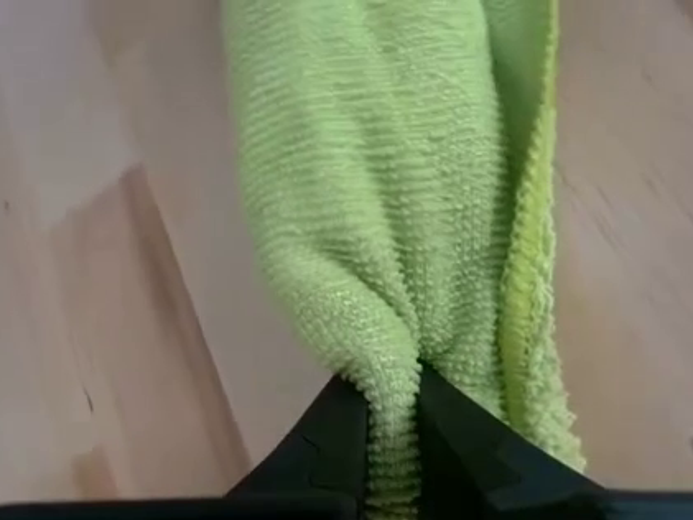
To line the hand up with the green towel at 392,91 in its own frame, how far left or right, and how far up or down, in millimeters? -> 1 millimeter right, then 57 millimeters up.
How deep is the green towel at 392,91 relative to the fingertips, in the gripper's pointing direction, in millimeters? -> Roughly 20 millimeters.
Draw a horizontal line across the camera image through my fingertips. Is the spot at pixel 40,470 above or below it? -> The spot at pixel 40,470 appears below the fingertips in the camera image.
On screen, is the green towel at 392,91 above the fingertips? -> Yes.
